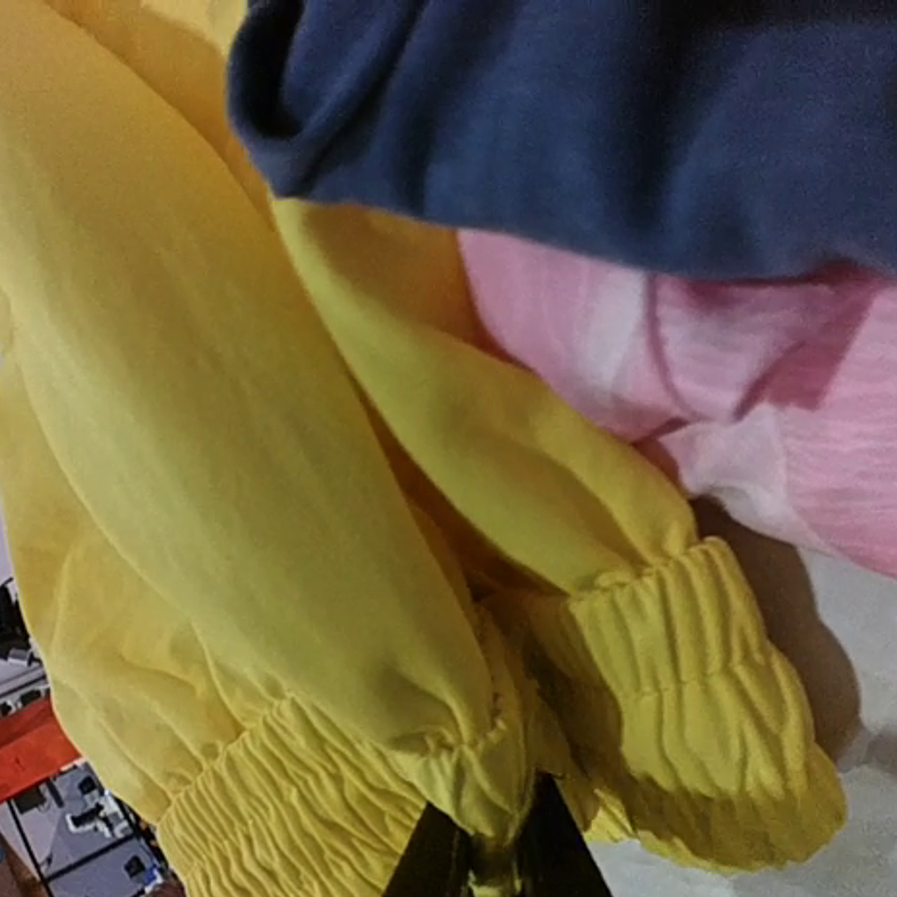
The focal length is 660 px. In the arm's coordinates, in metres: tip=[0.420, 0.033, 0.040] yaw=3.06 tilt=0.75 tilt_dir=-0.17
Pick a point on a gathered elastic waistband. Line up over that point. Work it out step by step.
Gathered elastic waistband: pixel (312, 822)
Where the gripper would land: (625, 684)
Gap right in the picture ≈ -0.037 m
Gap up in the picture ≈ -0.026 m
Picture right, in the arm's axes = (cos(yaw), sin(yaw)) = (cos(3.06), sin(3.06)) = (-0.997, 0.082)
Picture up, in the arm's axes = (-sin(yaw), cos(yaw)) = (-0.082, -0.997)
Move = gap right × picture right + gap up × picture up = -0.037 × (-0.997, 0.082) + (-0.026) × (-0.082, -0.997) = (0.039, 0.023) m
New position = tip + move = (0.420, 0.033) + (0.039, 0.023) = (0.459, 0.056) m
Length of the move = √(0.039² + 0.023²) = 0.045 m
Lined up before the move (within 0.02 m)? 0.045 ≥ 0.02, so no
